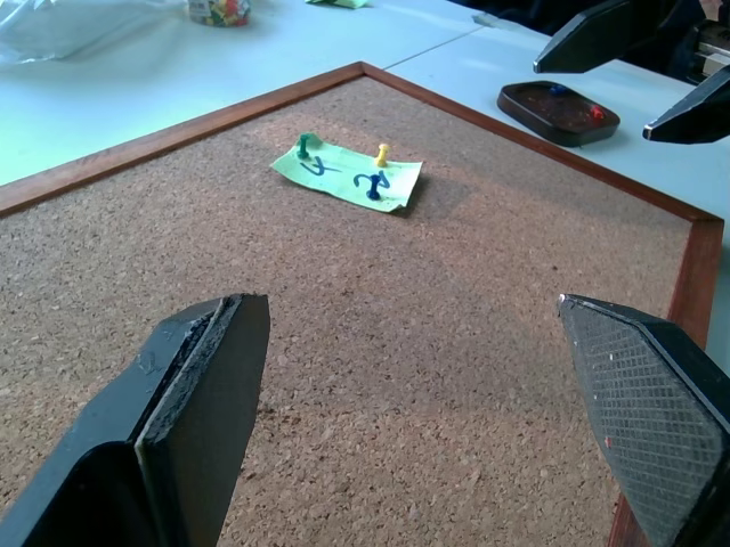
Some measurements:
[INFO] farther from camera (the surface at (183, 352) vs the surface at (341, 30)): the surface at (341, 30)
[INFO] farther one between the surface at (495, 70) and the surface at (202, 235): the surface at (495, 70)
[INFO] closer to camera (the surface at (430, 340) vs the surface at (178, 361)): the surface at (178, 361)
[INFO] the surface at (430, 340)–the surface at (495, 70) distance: 356 mm
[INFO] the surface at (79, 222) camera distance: 197 mm
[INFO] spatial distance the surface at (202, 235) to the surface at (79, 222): 54 mm
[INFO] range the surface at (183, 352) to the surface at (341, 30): 446 mm
